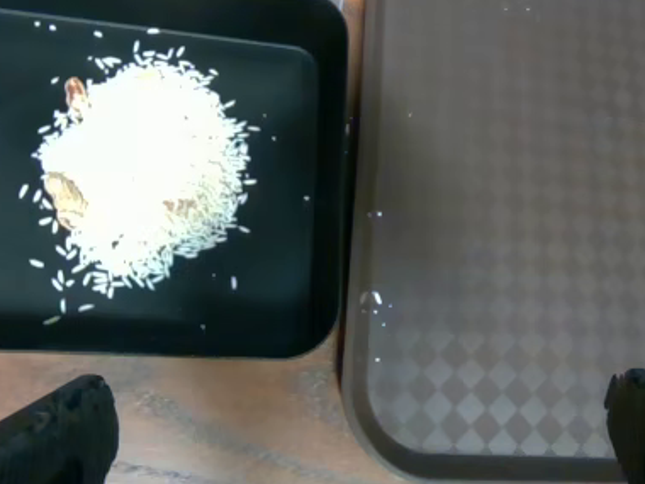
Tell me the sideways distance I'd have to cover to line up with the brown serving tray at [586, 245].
134 millimetres right
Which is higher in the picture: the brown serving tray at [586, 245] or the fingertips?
the brown serving tray at [586, 245]
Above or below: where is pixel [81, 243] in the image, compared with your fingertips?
above
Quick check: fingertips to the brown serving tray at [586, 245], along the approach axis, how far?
209 millimetres
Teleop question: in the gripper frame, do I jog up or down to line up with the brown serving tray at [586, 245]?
down
